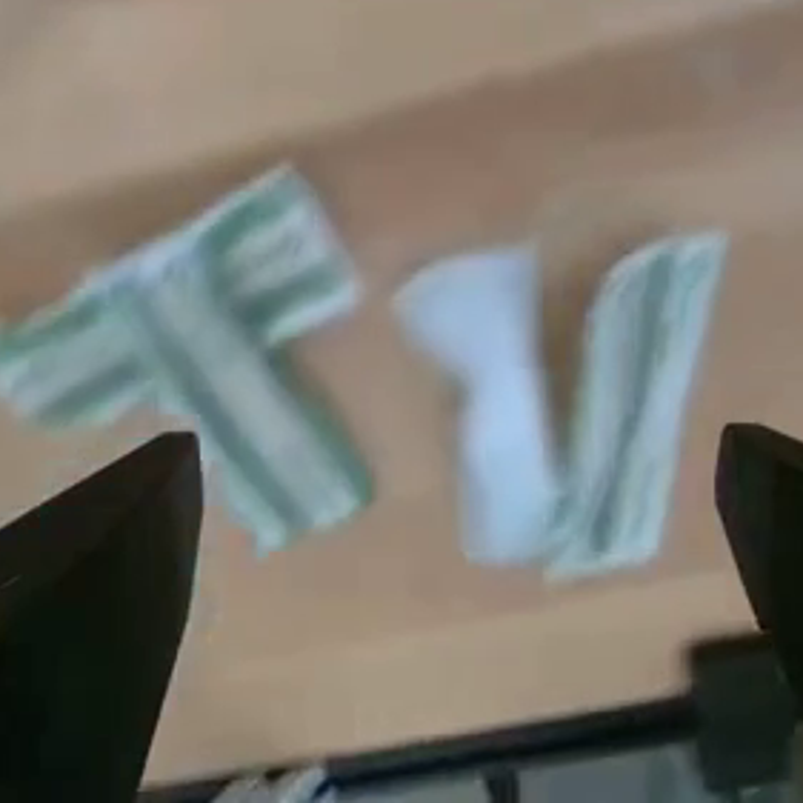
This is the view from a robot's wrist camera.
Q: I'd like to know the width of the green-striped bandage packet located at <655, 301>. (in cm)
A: About 2.6 centimetres
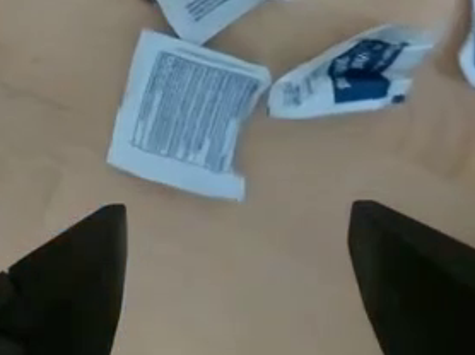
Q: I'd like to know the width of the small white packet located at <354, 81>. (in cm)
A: About 2.3 centimetres
